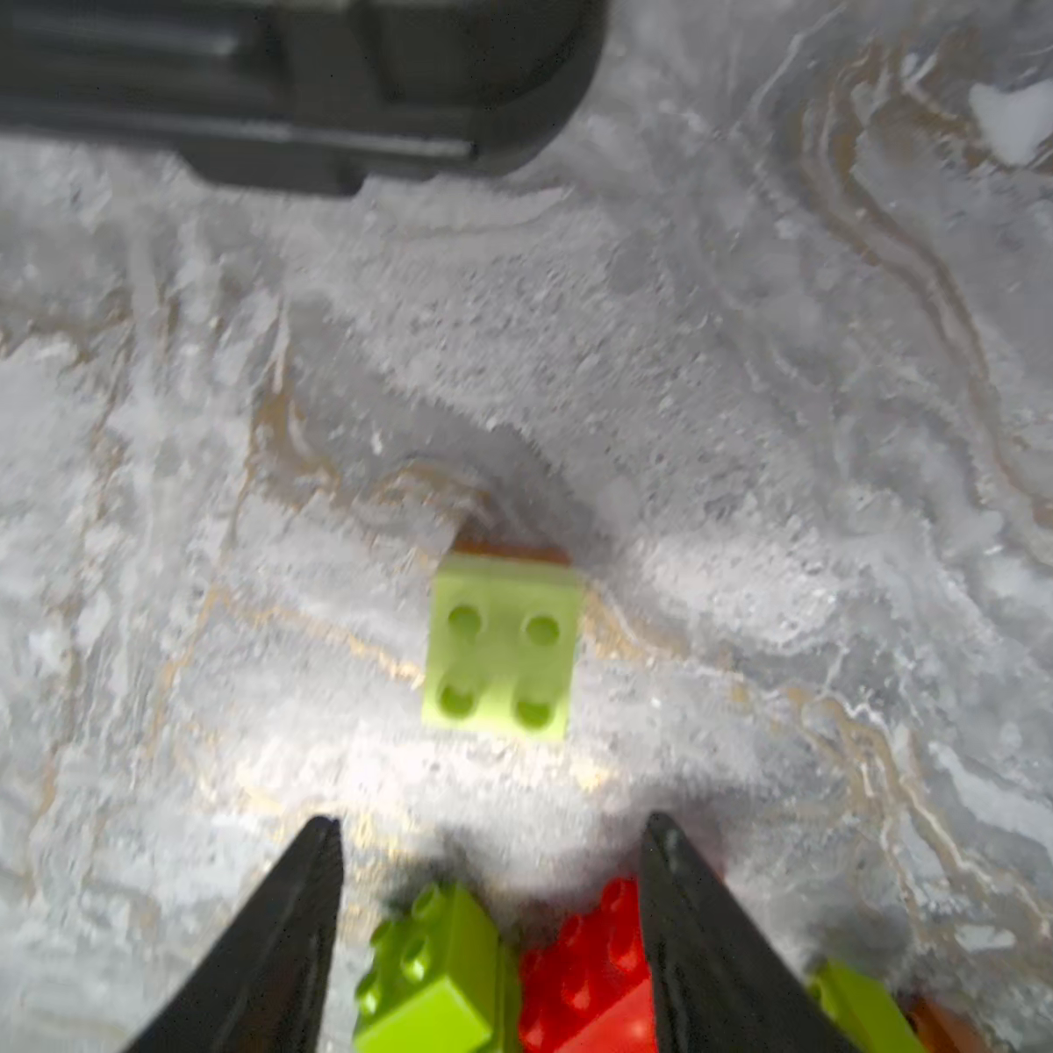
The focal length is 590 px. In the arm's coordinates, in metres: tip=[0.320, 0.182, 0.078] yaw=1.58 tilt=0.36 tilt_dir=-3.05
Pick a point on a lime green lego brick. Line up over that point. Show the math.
Lime green lego brick: pixel (504, 605)
Where the gripper would land: (505, 681)
Error right in the image ≈ 0.000 m
Error up in the image ≈ 0.031 m
Image right, in the arm's axes = (cos(yaw), sin(yaw)) = (cos(1.58), sin(1.58)) = (-0.009, 1.000)
Image up, in the arm's axes = (-sin(yaw), cos(yaw)) = (-1.000, -0.009)
Move = error right * image right + error up * image up = 0.000 * (-0.009, 1.000) + 0.031 * (-1.000, -0.009) = (-0.031, 0.000) m
New position = tip + move = (0.320, 0.182) + (-0.031, 0.000) = (0.289, 0.182) m
Length of the move = sqrt((-0.031)^2 + 0.000^2) = 0.031 m
Lined up already (within 0.02 m)? 0.031 >= 0.02, so no
